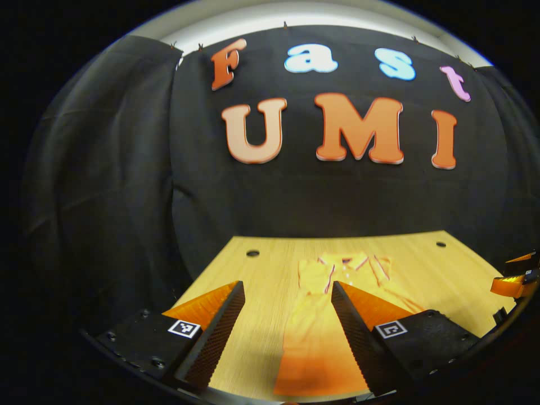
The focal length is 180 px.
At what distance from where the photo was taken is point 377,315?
0.070 metres

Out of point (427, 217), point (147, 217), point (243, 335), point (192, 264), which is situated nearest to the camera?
point (243, 335)

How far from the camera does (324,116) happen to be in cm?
61.0

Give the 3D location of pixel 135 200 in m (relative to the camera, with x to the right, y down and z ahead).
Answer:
(-0.604, -0.014, 0.642)

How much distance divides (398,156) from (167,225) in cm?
111.3

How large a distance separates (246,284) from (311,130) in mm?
654

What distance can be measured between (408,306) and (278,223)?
67.5 centimetres

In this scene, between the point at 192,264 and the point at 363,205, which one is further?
the point at 192,264

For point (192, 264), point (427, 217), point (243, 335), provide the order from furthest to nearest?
1. point (192, 264)
2. point (427, 217)
3. point (243, 335)

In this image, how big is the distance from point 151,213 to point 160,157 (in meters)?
0.312

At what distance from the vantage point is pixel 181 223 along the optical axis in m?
0.904

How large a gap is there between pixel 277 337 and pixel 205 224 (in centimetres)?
77.1

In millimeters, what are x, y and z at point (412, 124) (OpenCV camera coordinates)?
(541, -360, 474)

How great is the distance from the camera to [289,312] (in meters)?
0.322

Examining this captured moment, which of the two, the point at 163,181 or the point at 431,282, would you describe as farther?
the point at 163,181

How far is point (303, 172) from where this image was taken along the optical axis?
725mm

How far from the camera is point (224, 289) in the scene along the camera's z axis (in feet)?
0.398

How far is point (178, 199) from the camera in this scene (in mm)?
878

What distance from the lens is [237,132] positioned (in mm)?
725

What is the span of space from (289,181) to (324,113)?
35.7 cm

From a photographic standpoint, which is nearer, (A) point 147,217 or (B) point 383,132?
(B) point 383,132

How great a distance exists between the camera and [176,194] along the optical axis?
0.874 m

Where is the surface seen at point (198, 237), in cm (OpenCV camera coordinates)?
(-40.3, 21.4, 93.1)
